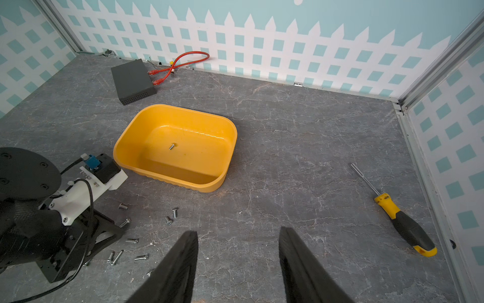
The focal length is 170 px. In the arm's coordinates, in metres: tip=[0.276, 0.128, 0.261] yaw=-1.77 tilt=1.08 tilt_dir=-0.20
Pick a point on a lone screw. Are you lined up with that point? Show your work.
Lone screw: pixel (172, 146)
Where the gripper would land if lowered vertically: (238, 266)
Error right in the picture: about -0.170 m
Error up in the picture: about 0.232 m
Picture right, in the arm's axes = (cos(yaw), sin(yaw)) = (cos(-1.77), sin(-1.77)) = (-0.198, -0.980)
Picture up, in the arm's axes = (-sin(yaw), cos(yaw)) = (0.980, -0.198)
Move = error right * picture right + error up * picture up = -0.170 * (-0.198, -0.980) + 0.232 * (0.980, -0.198) = (0.261, 0.121) m
New position = tip + move = (0.276, 0.128) + (0.261, 0.121) = (0.537, 0.249) m
Length of the move = sqrt(0.261^2 + 0.121^2) = 0.288 m
Lined up (within 0.02 m)? 0.288 >= 0.02, so no
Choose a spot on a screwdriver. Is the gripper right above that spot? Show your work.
Screwdriver: pixel (403, 223)
Where the gripper would land if lowered vertically: (238, 266)
Error right in the picture: about 0.306 m
Error up in the picture: about 0.065 m
Picture right, in the arm's axes = (cos(yaw), sin(yaw)) = (cos(-1.77), sin(-1.77)) = (-0.198, -0.980)
Picture up, in the arm's axes = (-sin(yaw), cos(yaw)) = (0.980, -0.198)
Move = error right * picture right + error up * picture up = 0.306 * (-0.198, -0.980) + 0.065 * (0.980, -0.198) = (0.003, -0.313) m
New position = tip + move = (0.276, 0.128) + (0.003, -0.313) = (0.279, -0.185) m
Length of the move = sqrt(0.003^2 + (-0.313)^2) = 0.313 m
Lined up (within 0.02 m)? 0.313 >= 0.02, so no
